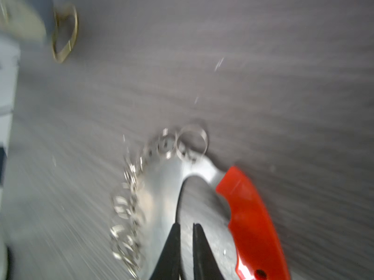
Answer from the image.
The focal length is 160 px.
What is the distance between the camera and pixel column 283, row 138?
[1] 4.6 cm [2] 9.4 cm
2

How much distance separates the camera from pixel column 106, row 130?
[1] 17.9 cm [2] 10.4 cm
1

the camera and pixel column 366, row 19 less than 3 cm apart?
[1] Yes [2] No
2

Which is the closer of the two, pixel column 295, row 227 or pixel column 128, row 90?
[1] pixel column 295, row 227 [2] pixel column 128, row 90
1

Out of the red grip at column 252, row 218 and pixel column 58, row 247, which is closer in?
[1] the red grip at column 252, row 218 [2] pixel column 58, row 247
1

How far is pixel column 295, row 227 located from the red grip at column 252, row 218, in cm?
2.4 cm

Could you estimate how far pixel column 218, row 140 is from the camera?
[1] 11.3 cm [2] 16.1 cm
1

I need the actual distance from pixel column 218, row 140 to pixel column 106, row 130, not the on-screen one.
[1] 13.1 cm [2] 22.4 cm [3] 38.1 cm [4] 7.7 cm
1

